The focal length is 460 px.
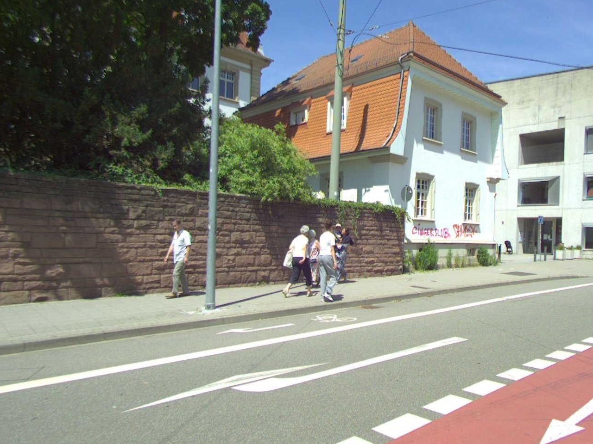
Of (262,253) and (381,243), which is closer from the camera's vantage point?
(262,253)

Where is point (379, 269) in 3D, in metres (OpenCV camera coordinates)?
(2.88, 1.58, 15.69)

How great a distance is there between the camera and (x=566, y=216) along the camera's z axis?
3302 cm

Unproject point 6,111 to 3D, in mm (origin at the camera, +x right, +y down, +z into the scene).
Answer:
(-7169, -2630, 12149)

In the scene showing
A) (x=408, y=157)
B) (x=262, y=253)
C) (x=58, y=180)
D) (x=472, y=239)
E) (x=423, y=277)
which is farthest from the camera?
(x=472, y=239)

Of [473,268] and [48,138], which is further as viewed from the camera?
[473,268]

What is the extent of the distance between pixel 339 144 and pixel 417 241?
5.32 m

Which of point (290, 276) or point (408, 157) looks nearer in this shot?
point (290, 276)

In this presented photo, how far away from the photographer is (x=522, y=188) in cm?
3614

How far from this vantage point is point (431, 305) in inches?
405

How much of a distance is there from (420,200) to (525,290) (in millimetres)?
6599

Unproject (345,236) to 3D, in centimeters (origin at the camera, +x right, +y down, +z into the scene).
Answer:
(147, 41, 1340)

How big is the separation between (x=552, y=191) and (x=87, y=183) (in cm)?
3437

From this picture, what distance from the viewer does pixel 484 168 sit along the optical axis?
22.0 meters

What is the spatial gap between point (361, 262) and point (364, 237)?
81 centimetres

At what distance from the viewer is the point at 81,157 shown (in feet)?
38.3

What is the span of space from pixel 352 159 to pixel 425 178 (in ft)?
10.8

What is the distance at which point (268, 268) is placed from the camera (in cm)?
1267

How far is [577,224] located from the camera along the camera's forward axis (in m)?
32.4

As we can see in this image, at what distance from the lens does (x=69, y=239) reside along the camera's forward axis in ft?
31.3

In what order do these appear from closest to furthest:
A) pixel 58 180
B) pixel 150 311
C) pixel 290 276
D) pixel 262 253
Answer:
pixel 150 311, pixel 58 180, pixel 290 276, pixel 262 253

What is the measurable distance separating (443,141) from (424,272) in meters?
6.00

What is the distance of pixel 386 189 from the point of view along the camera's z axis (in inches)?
683
